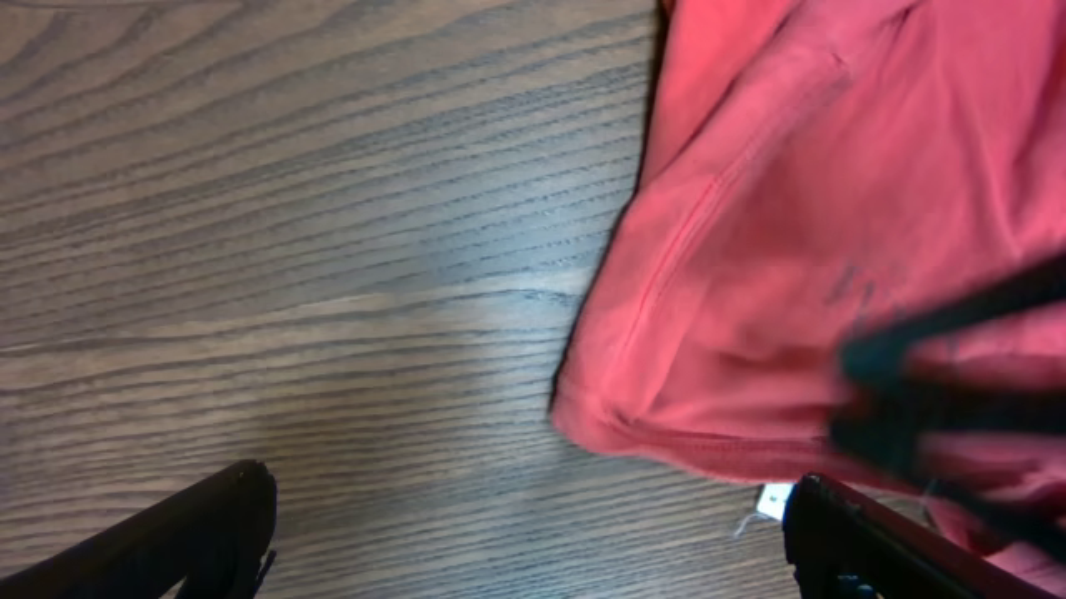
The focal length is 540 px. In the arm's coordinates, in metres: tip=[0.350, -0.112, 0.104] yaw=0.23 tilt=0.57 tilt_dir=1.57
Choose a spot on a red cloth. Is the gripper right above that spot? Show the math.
Red cloth: at (853, 190)
Going straight down, the gripper lands at: (489, 417)
Gap right in the image: about 0.155 m
Gap up in the image: about 0.096 m
Image right, in the arm's axes = (cos(yaw), sin(yaw)) = (cos(0.23), sin(0.23)) = (0.974, 0.228)
Image up, in the arm's axes = (-sin(yaw), cos(yaw)) = (-0.228, 0.974)
Move = gap right * image right + gap up * image up = 0.155 * (0.974, 0.228) + 0.096 * (-0.228, 0.974) = (0.129, 0.129) m
Target = tip + move = (0.350, -0.112) + (0.129, 0.129) = (0.479, 0.017) m
Distance to move = sqrt(0.129^2 + 0.129^2) = 0.182 m
Lined up (within 0.02 m)? 0.182 >= 0.02, so no
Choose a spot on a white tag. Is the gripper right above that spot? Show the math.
White tag: at (772, 493)
Going straight down, the gripper lands at: (489, 417)
Gap right in the image: about 0.116 m
Gap up in the image: about -0.032 m
Image right, in the arm's axes = (cos(yaw), sin(yaw)) = (cos(0.23), sin(0.23)) = (0.974, 0.228)
Image up, in the arm's axes = (-sin(yaw), cos(yaw)) = (-0.228, 0.974)
Move = gap right * image right + gap up * image up = 0.116 * (0.974, 0.228) + (-0.032) * (-0.228, 0.974) = (0.120, -0.005) m
Target = tip + move = (0.350, -0.112) + (0.120, -0.005) = (0.470, -0.117) m
Distance to move = sqrt(0.120^2 + (-0.005)^2) = 0.120 m
Lined up (within 0.02 m)? 0.120 >= 0.02, so no
